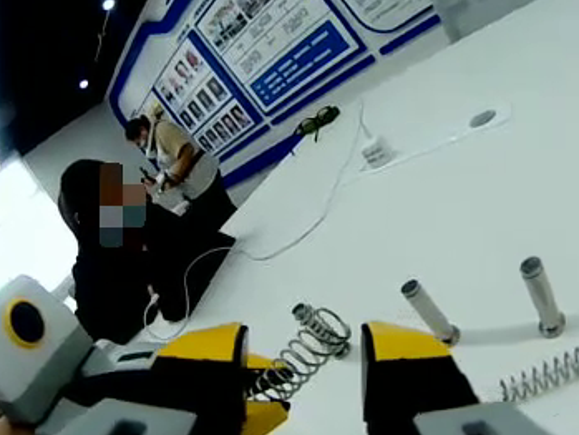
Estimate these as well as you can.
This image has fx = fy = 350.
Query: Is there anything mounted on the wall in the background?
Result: Yes, there are blue and white display panels on the wall.
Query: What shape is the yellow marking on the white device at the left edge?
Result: It is a round ring.
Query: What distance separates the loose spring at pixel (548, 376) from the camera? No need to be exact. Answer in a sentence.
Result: The distance from the camera to the loose spring at pixel (548, 376) is 13 cm.
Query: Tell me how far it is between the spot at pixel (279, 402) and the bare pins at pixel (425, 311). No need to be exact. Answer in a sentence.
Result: The vector from the spot at pixel (279, 402) to the bare pins at pixel (425, 311) has a length of 11 cm.
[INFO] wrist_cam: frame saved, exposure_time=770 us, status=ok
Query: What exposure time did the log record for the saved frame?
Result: The log recorded an exposure time of 770 us.
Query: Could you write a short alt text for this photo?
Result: A gripper with yellow and black fingers works at a white table with metal pins and springs, while people are in the background.
